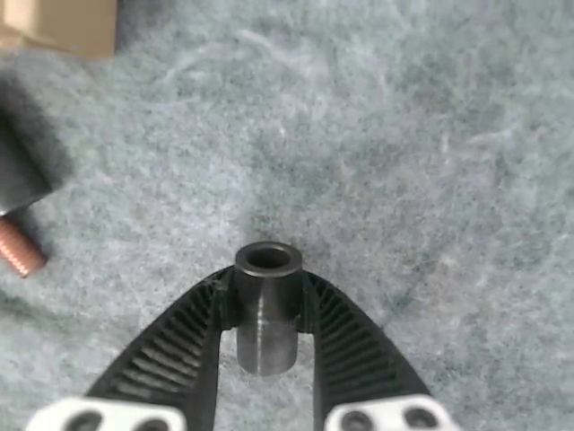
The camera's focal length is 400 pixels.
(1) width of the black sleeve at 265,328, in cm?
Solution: 1.7 cm
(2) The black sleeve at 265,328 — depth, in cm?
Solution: 11.2 cm
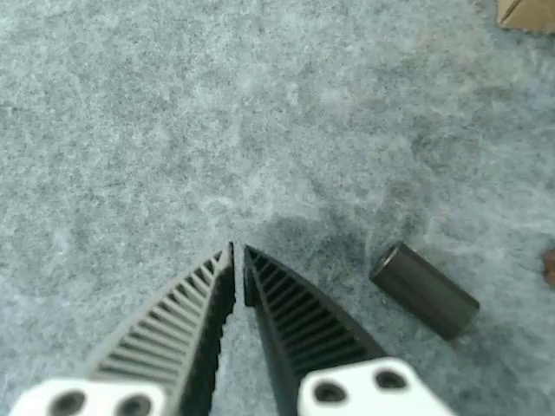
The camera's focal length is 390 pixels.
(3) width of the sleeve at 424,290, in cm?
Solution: 1.6 cm
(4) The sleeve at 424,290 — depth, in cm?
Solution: 12.6 cm
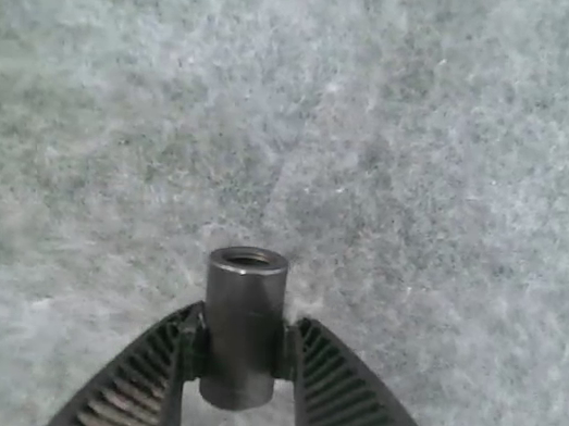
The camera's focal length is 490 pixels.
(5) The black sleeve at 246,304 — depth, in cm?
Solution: 11.6 cm
